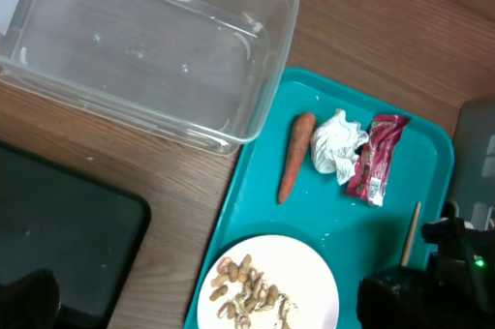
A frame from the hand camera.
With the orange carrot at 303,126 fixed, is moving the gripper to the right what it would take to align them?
Yes
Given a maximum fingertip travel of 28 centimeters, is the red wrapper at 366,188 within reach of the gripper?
No
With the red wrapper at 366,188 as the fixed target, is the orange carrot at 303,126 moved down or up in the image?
down
